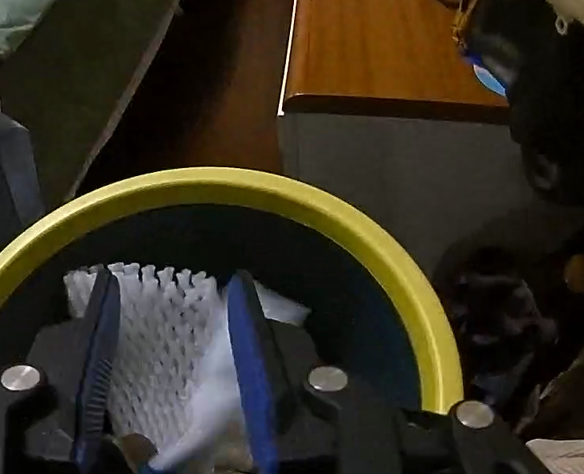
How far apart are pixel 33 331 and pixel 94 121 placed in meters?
0.760

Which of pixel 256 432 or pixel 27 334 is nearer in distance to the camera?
pixel 256 432

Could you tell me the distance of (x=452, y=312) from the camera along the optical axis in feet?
2.103

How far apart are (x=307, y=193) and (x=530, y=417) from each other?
464 mm

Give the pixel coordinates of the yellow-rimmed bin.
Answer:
(201,183)

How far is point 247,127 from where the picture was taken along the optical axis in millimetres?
1311

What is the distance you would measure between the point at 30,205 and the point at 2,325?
337 mm

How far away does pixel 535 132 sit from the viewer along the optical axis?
280 mm

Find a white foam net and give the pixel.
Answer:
(169, 338)

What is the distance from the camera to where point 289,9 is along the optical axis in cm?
164.9

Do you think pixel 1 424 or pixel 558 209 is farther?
pixel 558 209

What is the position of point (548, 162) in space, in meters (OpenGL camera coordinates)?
(0.167, 0.040, -0.282)

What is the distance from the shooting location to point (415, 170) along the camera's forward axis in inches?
20.59

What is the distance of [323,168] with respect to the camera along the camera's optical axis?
0.535 meters

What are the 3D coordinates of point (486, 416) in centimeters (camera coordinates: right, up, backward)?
(3.6, -3.2, -7.8)

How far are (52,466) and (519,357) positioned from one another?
0.577 meters

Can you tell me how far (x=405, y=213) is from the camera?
582 millimetres

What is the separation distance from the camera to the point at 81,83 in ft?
2.736

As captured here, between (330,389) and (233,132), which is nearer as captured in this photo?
(330,389)
